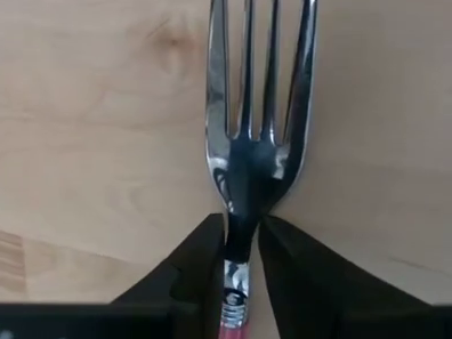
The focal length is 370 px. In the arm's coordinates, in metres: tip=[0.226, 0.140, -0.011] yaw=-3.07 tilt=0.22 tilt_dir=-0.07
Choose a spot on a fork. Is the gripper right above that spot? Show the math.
Fork: at (253, 171)
Going straight down, the gripper lands at: (242, 227)
Offset right in the image ~ 0.002 m
Offset up in the image ~ 0.020 m
Image right, in the arm's axes = (cos(yaw), sin(yaw)) = (cos(-3.07), sin(-3.07)) = (-0.997, -0.072)
Image up, in the arm's axes = (-sin(yaw), cos(yaw)) = (0.072, -0.997)
Move = offset right * image right + offset up * image up = 0.002 * (-0.997, -0.072) + 0.020 * (0.072, -0.997) = (-0.001, -0.020) m
Target = tip + move = (0.226, 0.140) + (-0.001, -0.020) = (0.225, 0.120) m
Distance to move = sqrt((-0.001)**2 + (-0.020)**2) = 0.02002 m
Lined up (within 0.02 m)? 0.02002 >= 0.02, so no
